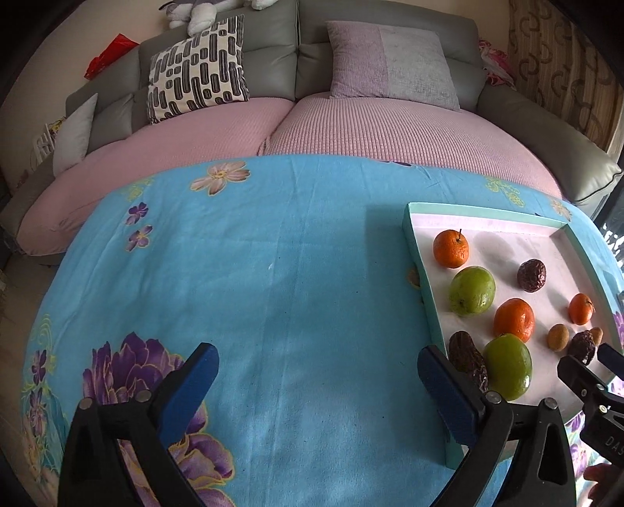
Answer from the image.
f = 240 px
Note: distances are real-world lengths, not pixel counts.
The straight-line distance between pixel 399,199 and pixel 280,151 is 23.9 centimeters.
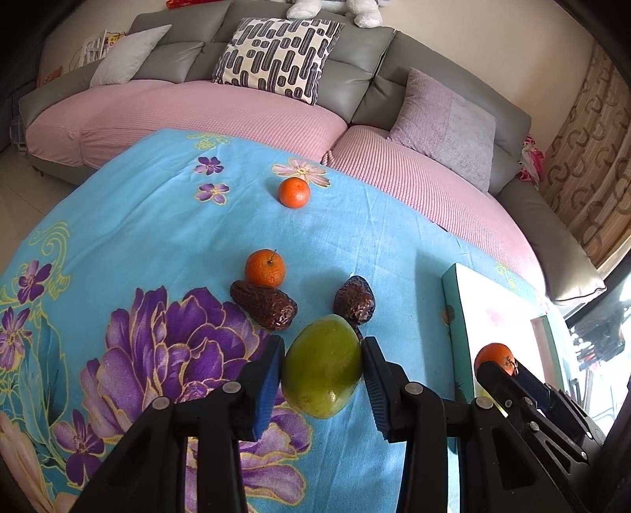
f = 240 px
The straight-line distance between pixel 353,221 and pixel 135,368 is 27.6 centimeters.
